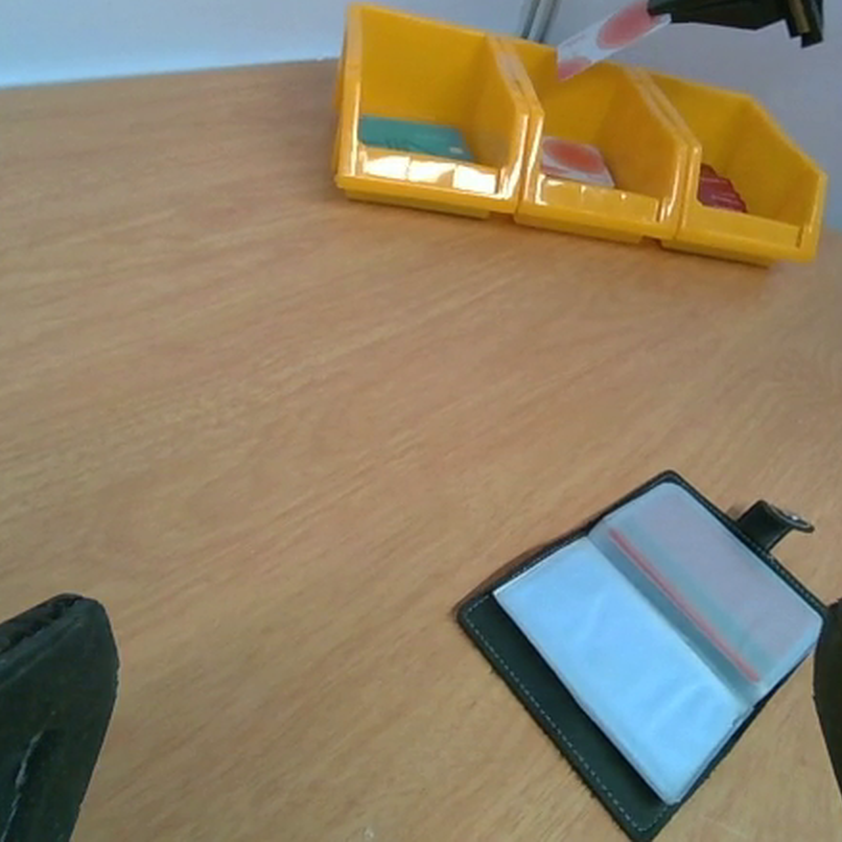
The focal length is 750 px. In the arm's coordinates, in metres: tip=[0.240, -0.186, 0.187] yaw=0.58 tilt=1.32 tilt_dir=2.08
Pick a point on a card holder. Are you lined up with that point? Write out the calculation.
Card holder: pixel (647, 620)
Where the gripper would land, going straight down: below the image
Offset right in the image: about 0.121 m
Offset up in the image: about 0.121 m
Image right, in the arm's axes = (cos(yaw), sin(yaw)) = (cos(0.58), sin(0.58)) = (0.836, 0.548)
Image up, in the arm's axes = (-sin(yaw), cos(yaw)) = (-0.548, 0.836)
Move = offset right * image right + offset up * image up = 0.121 * (0.836, 0.548) + 0.121 * (-0.548, 0.836) = (0.035, 0.167) m
Goal = tip + move = (0.240, -0.186) + (0.035, 0.167) = (0.275, -0.019) m
Distance to move = sqrt(0.035^2 + 0.167^2) = 0.171 m
Lined up (within 0.02 m)? 0.171 >= 0.02, so no
